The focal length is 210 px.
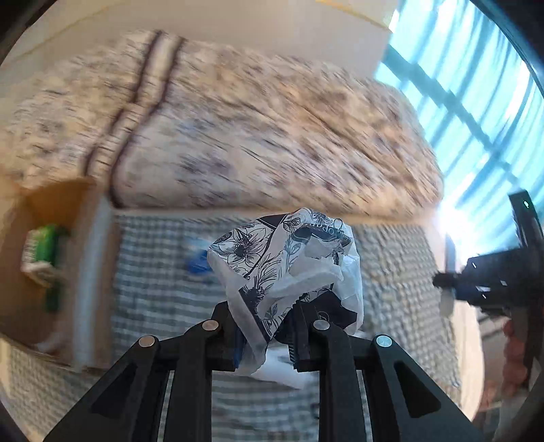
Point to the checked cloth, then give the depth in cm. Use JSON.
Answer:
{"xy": [159, 292], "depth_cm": 29.9}

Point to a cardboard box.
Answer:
(40, 258)

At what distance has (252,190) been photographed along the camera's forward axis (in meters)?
0.387

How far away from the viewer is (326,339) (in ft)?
0.229

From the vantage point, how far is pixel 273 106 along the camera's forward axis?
1.708 feet

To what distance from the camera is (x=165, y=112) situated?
456 millimetres

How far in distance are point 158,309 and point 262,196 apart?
10.79 inches

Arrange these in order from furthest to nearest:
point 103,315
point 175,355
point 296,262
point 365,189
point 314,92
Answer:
point 314,92 > point 365,189 > point 103,315 > point 296,262 > point 175,355

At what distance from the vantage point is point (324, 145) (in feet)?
1.517

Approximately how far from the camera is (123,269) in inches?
12.05

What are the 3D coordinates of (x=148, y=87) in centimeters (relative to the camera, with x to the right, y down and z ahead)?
(-34.2, -42.0, 43.1)

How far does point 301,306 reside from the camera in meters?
0.091

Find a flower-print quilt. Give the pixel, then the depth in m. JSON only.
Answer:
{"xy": [237, 129], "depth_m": 0.463}

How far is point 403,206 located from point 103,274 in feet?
2.030

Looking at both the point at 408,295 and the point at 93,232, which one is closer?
the point at 93,232

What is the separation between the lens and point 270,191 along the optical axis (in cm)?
39.4

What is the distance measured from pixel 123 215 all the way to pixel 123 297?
0.178 metres

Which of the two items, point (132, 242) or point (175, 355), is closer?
point (175, 355)

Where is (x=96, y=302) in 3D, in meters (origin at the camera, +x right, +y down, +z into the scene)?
(-0.227, 0.095, 0.201)

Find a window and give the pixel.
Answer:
(476, 85)

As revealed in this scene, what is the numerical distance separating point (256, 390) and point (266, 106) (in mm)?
641
